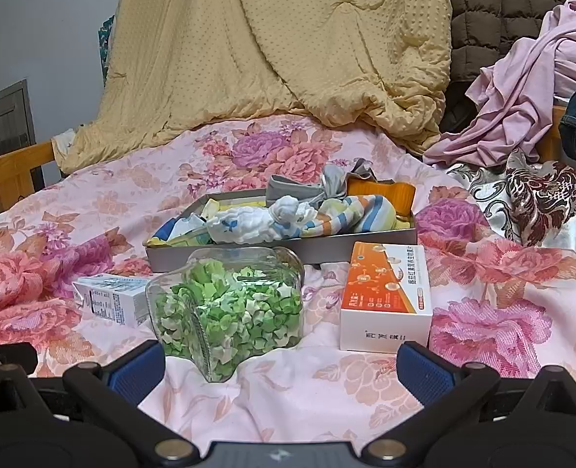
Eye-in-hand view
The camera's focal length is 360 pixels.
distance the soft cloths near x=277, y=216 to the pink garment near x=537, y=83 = 51 cm
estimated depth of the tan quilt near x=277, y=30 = 98 cm
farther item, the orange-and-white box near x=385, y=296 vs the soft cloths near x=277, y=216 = the soft cloths
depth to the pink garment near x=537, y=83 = 48 cm
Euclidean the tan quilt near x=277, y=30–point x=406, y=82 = 46 cm
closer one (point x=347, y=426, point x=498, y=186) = point x=347, y=426
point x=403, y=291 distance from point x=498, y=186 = 28 cm
